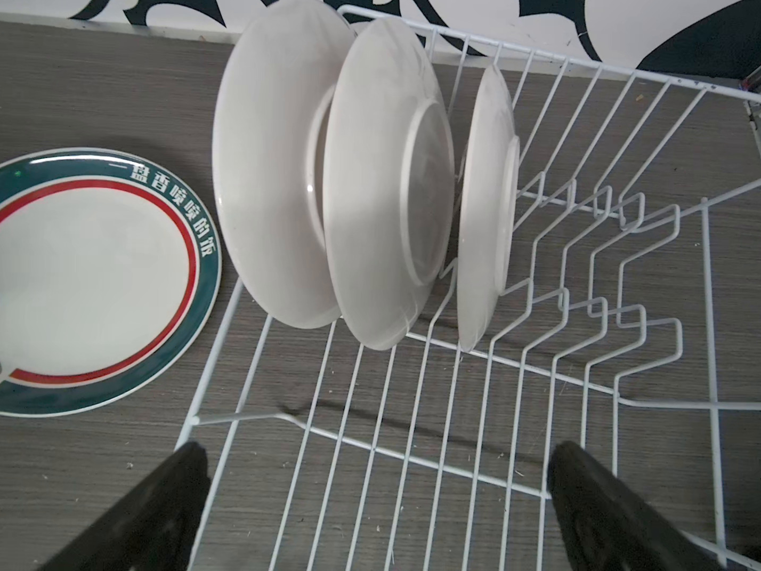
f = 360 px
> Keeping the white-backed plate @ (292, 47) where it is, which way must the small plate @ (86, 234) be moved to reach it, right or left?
Right.
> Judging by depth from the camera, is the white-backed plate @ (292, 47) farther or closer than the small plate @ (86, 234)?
Closer.
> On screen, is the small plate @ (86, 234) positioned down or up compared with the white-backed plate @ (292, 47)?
Down.
